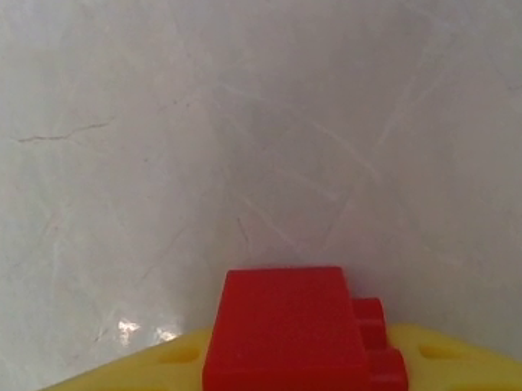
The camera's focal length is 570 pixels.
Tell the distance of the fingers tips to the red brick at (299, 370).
2.8 cm

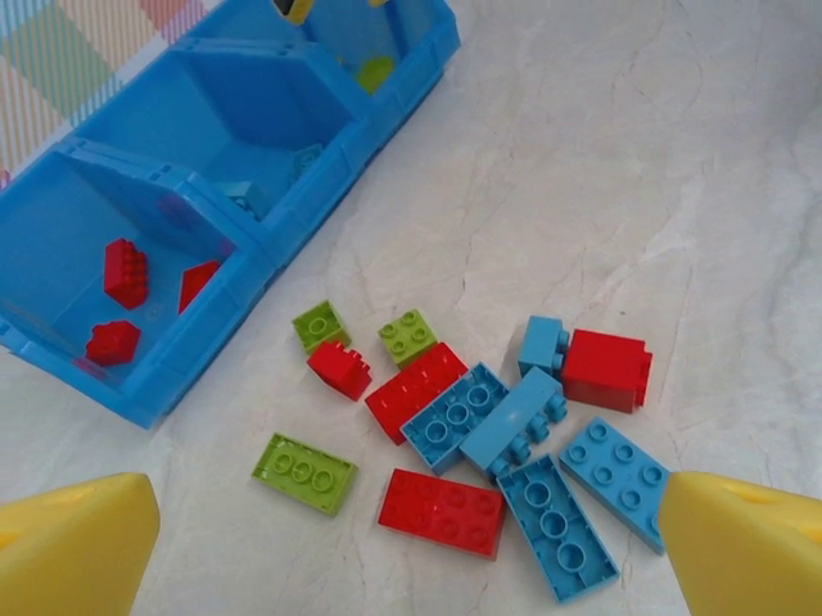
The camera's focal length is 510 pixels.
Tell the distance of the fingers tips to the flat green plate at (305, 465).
24.2 cm

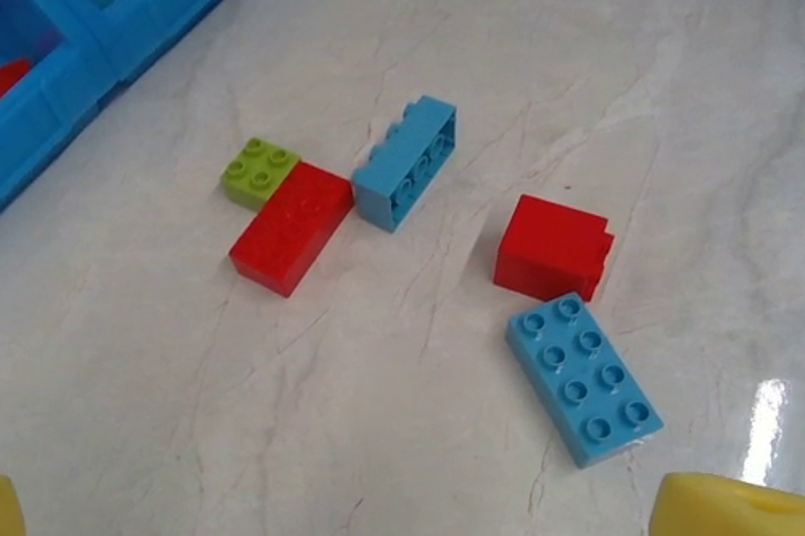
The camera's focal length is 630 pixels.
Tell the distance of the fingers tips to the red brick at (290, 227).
21.9 cm

